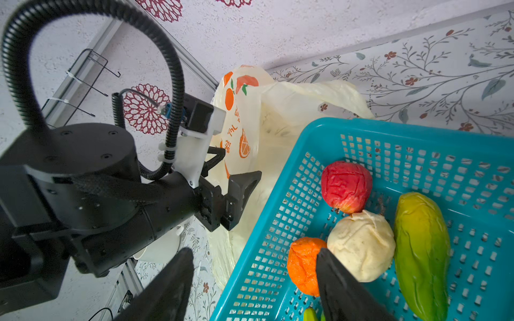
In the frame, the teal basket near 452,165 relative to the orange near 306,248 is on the right.
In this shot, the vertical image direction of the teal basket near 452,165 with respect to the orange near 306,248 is up.
